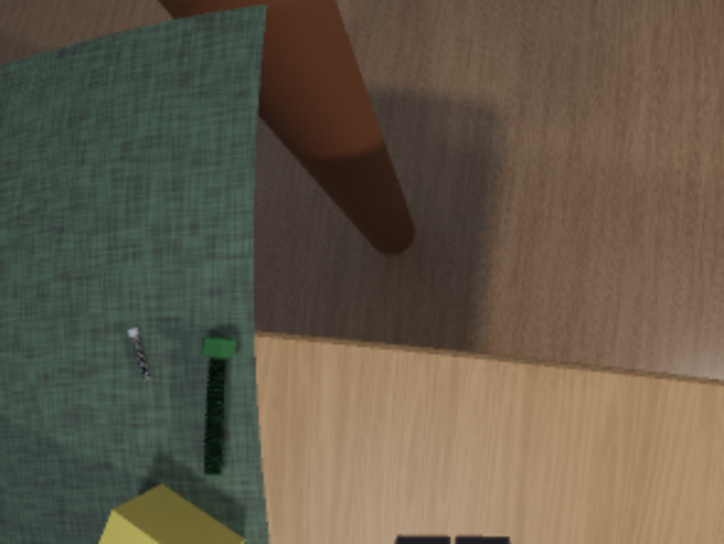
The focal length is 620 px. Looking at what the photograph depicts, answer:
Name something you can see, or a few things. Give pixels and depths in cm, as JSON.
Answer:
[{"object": "bolt", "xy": [215, 400], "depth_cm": 23.0}]

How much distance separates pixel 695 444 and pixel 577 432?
50 millimetres

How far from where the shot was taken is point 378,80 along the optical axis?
124.0 cm

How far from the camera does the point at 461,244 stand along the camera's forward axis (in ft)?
3.861

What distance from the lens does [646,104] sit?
1154 millimetres

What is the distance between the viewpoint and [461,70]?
121.7 centimetres

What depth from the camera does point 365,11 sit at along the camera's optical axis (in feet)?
4.147

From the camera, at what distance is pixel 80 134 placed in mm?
263

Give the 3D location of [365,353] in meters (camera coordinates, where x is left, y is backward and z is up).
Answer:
(-0.001, -0.232, -0.030)

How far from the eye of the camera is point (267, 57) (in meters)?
0.353

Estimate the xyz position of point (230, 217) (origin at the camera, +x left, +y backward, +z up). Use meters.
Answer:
(0.053, -0.246, 0.022)

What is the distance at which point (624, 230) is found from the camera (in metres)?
1.133
